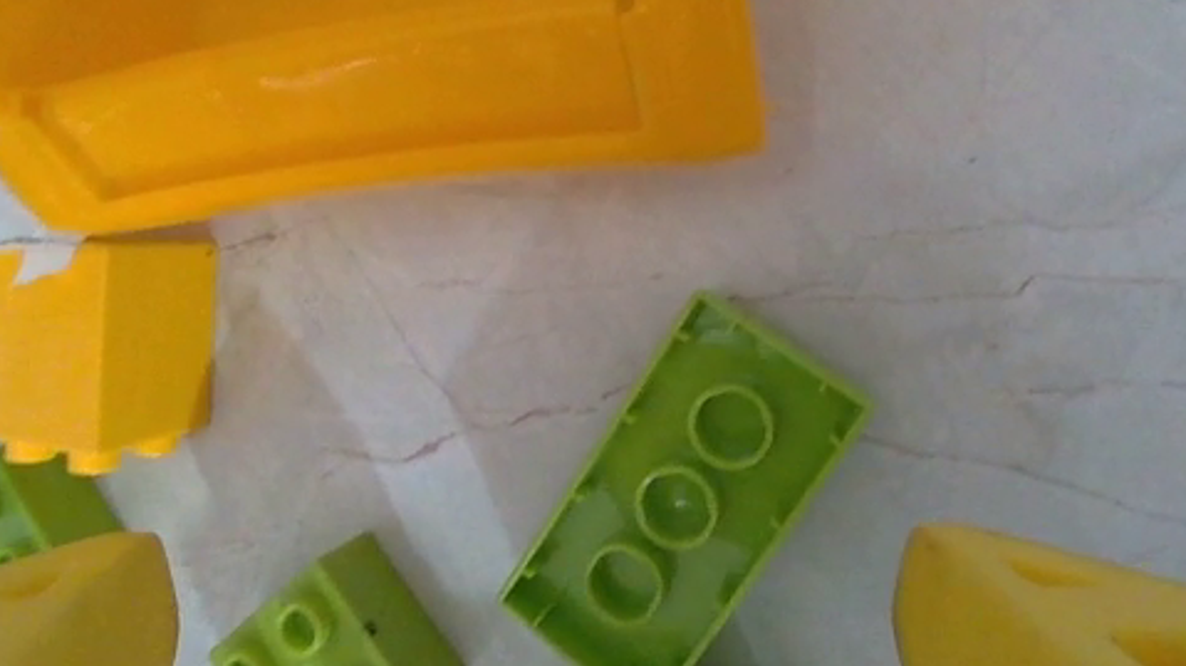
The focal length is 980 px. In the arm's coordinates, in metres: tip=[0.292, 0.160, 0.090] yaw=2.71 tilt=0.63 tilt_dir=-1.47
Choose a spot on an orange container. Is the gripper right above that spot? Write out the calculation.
Orange container: at (355, 112)
Spot straight below the gripper: (676, 458)
Gap right in the picture ≈ -0.040 m
Gap up in the picture ≈ 0.053 m
Picture right, in the arm's axes = (cos(yaw), sin(yaw)) = (cos(2.71), sin(2.71)) = (-0.908, 0.418)
Picture up, in the arm's axes = (-sin(yaw), cos(yaw)) = (-0.418, -0.908)
Move = gap right * picture right + gap up * picture up = -0.040 * (-0.908, 0.418) + 0.053 * (-0.418, -0.908) = (0.014, -0.065) m
Target = tip + move = (0.292, 0.160) + (0.014, -0.065) = (0.306, 0.095) m
Length of the move = sqrt(0.014^2 + (-0.065)^2) = 0.066 m
Lined up (within 0.02 m)? 0.066 >= 0.02, so no
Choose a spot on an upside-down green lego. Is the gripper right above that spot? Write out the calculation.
Upside-down green lego: at (689, 496)
Spot straight below the gripper: (676, 458)
Gap right in the picture ≈ 0.002 m
Gap up in the picture ≈ -0.006 m
Picture right, in the arm's axes = (cos(yaw), sin(yaw)) = (cos(2.71), sin(2.71)) = (-0.908, 0.418)
Picture up, in the arm's axes = (-sin(yaw), cos(yaw)) = (-0.418, -0.908)
Move = gap right * picture right + gap up * picture up = 0.002 * (-0.908, 0.418) + (-0.006) * (-0.418, -0.908) = (0.001, 0.006) m
Target = tip + move = (0.292, 0.160) + (0.001, 0.006) = (0.293, 0.166) m
Length of the move = sqrt(0.001^2 + 0.006^2) = 0.006 m
Lined up (within 0.02 m)? 0.006 < 0.02, so yes
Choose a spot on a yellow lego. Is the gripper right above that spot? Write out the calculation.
Yellow lego: at (97, 333)
Spot straight below the gripper: (676, 458)
Gap right in the picture ≈ -0.100 m
Gap up in the picture ≈ 0.020 m
Picture right, in the arm's axes = (cos(yaw), sin(yaw)) = (cos(2.71), sin(2.71)) = (-0.908, 0.418)
Picture up, in the arm's axes = (-sin(yaw), cos(yaw)) = (-0.418, -0.908)
Move = gap right * picture right + gap up * picture up = -0.100 * (-0.908, 0.418) + 0.020 * (-0.418, -0.908) = (0.082, -0.060) m
Target = tip + move = (0.292, 0.160) + (0.082, -0.060) = (0.374, 0.100) m
Length of the move = sqrt(0.082^2 + (-0.060)^2) = 0.102 m
Lined up (within 0.02 m)? 0.102 >= 0.02, so no
